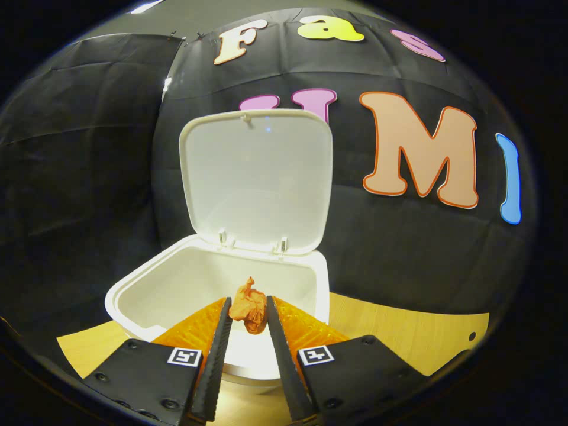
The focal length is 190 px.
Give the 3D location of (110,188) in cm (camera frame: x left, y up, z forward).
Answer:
(73.0, 14.9, 58.6)

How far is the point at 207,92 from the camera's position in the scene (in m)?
0.625

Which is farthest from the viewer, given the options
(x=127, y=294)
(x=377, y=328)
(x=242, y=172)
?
(x=377, y=328)

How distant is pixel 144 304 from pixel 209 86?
872 mm

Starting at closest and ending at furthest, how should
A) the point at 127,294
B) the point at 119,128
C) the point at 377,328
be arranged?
the point at 127,294
the point at 377,328
the point at 119,128

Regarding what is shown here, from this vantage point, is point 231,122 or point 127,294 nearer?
point 127,294

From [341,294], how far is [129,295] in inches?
23.49

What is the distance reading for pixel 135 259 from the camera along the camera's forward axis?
2.442 feet

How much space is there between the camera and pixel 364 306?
47.1 centimetres

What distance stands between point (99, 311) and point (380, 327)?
113.0 cm

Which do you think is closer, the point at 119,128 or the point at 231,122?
the point at 231,122

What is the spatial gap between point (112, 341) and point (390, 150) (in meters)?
0.860

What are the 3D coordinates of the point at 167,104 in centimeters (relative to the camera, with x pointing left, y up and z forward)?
(56.6, 68.5, 74.5)

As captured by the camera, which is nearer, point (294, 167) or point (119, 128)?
point (294, 167)

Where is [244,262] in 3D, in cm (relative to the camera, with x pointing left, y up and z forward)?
(5.5, -7.8, 26.3)

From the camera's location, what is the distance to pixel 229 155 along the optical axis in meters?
0.231

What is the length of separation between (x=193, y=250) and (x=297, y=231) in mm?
154

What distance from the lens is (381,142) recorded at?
41.8 centimetres

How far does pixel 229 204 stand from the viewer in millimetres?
260

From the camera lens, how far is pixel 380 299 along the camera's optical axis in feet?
1.659

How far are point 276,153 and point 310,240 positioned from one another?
136 mm

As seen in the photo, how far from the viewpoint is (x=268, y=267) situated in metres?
0.259

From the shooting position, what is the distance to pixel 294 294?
0.262 meters
